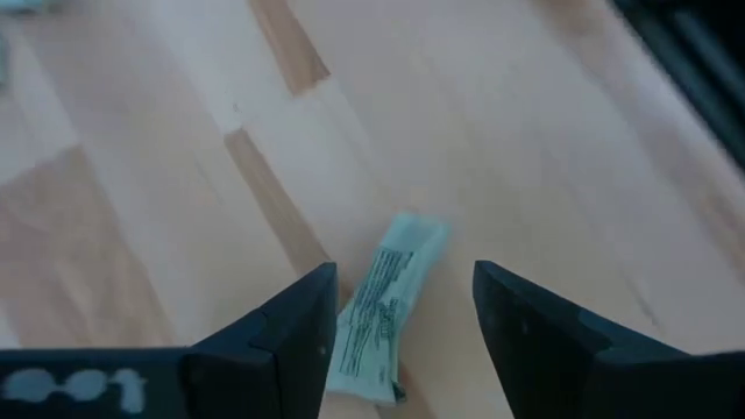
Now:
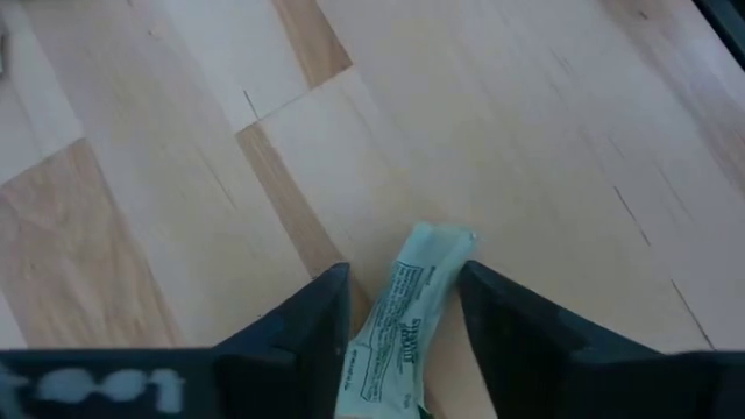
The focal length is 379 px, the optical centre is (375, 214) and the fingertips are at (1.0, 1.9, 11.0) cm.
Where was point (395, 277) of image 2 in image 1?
[376, 261]
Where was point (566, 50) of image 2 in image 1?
[517, 61]
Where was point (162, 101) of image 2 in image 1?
[153, 109]
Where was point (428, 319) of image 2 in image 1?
[405, 299]
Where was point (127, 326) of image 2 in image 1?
[121, 325]
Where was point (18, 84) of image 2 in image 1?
[17, 92]
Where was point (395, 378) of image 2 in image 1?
[372, 354]
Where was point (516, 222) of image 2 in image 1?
[481, 215]
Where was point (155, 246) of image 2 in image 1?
[148, 247]
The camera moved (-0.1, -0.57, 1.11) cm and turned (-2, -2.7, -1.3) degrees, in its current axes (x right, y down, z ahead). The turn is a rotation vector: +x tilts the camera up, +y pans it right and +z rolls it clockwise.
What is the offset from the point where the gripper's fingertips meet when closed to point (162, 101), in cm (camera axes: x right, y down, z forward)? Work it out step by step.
Match in image 1: (153, 109)
Lens distortion: small
Without the rotation = (153, 109) rotated by (2, 2.7, 1.3) degrees = (177, 93)
Parallax in x = 177 - 162 = 15 px
Pixels from centre = 177 - 375 = -198 px
Depth = (focal length * move right - pixels from centre * move ahead) / parallax = (379 * (-0.1) - (-198) * 1.11) / 15 = (-37.9 - (-219.78)) / 15 = 181.88 / 15 = 12.1 cm
Right of the camera = (x - centre x) * depth / focal length = (162 - 375) * 12.1 / 379 = -6.8 cm
Down from the camera = (y - centre y) * depth / focal length = (101 - 214) * 12.1 / 379 = -3.6 cm
From the fingertips = (right, down, depth) - fingertips = (-6.8, -3.6, 12.1) - (1.0, 1.9, 11.0) = (-7.8, -5.5, 1.1) cm
Between the fingers? no
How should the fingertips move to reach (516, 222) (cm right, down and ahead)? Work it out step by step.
Match in image 1: (481, 215)
Lens distortion: small
Without the rotation = (481, 215) rotated by (2, 2.7, 1.3) degrees = (501, 204)
Parallax in y = 204 - 222 = -18 px
Pixels from centre = 204 - 214 = -10 px
Depth = (focal length * move down - pixels from centre * move ahead) / parallax = (379 * (-0.57) - (-10) * 1.11) / (-18) = (-216.03 - (-11.1)) / (-18) = -204.93 / (-18) = 11.4 cm
Right of the camera = (x - centre x) * depth / focal length = (516 - 375) * 11.4 / 379 = 4.2 cm
Down from the camera = (y - centre y) * depth / focal length = (222 - 214) * 11.4 / 379 = 0.2 cm
From the fingertips = (right, down, depth) - fingertips = (4.2, 0.2, 11.4) - (1.0, 1.9, 11.0) = (3.2, -1.7, 0.4) cm
Between the fingers? maybe
